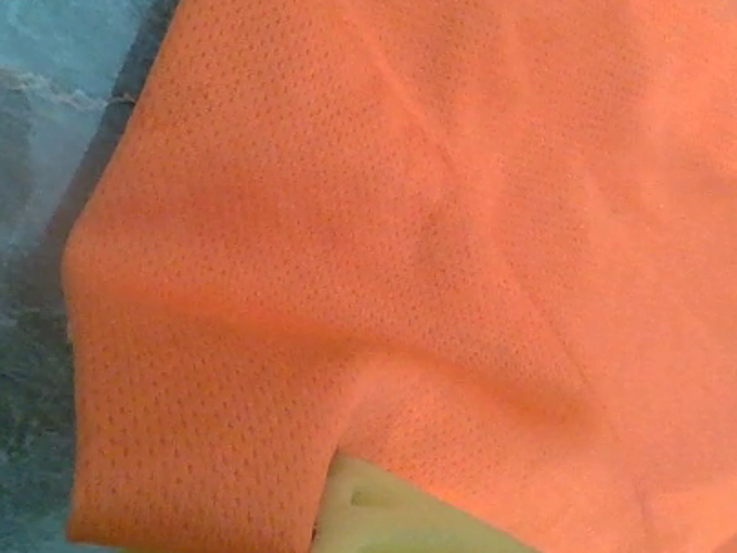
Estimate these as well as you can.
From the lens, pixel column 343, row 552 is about 0.072 m away.
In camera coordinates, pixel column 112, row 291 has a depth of 0.094 m.
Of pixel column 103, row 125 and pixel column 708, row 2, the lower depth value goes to pixel column 103, row 125.
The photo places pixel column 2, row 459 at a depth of 0.098 m.
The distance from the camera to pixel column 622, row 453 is 0.161 m.
